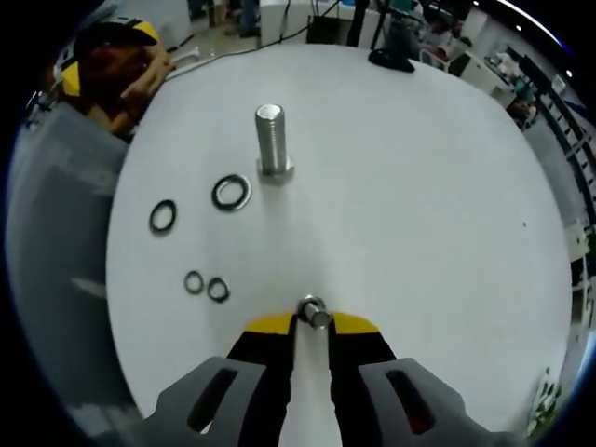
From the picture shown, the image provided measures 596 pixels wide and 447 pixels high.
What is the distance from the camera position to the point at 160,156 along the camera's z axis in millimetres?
172

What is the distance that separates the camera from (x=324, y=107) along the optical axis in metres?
0.205

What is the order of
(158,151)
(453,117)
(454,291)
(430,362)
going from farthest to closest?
1. (453,117)
2. (158,151)
3. (454,291)
4. (430,362)

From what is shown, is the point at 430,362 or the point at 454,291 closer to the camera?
the point at 430,362

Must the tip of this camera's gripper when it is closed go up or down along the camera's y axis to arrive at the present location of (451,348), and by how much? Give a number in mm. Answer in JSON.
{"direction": "down", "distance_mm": 52}

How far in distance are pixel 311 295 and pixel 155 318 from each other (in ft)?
0.444

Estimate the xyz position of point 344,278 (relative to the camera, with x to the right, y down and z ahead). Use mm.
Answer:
(29, 38, 141)

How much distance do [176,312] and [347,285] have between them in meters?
0.138

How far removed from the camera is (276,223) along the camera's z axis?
6.00 inches

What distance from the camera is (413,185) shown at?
174 millimetres

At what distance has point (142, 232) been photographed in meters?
0.142

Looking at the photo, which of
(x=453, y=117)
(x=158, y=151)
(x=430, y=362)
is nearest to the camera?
(x=430, y=362)

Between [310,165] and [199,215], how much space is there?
108mm

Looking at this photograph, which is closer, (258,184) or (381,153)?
(258,184)

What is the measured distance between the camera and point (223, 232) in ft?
0.485

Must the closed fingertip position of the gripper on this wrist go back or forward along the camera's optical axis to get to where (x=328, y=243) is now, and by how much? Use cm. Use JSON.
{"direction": "forward", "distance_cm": 2.4}

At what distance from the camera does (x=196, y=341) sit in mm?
117

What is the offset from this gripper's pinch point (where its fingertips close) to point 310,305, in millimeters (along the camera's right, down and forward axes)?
(0, -8, 3)

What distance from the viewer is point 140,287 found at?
0.125 metres

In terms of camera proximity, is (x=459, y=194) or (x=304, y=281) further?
(x=459, y=194)

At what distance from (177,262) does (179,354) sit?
0.079 meters

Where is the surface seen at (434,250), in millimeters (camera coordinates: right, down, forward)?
(118, 20, 152)

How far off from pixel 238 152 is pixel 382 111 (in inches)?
7.35

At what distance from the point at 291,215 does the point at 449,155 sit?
22.3 centimetres

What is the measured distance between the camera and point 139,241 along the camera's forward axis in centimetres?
13.9

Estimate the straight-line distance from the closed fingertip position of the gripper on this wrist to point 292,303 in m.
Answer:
0.017

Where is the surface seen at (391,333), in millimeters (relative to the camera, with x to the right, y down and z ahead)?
(67, 83, 127)
